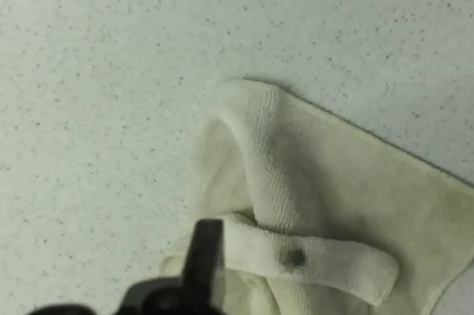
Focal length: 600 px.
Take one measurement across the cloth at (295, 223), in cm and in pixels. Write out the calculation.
Real size ≈ 17.4 cm
Edge pixels: (190, 169), (439, 297)
Size in the image = √((439 - 190)² + (297 - 169)²) = 280 px
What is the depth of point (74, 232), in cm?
37.5
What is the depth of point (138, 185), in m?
0.362
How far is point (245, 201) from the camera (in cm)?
35.6
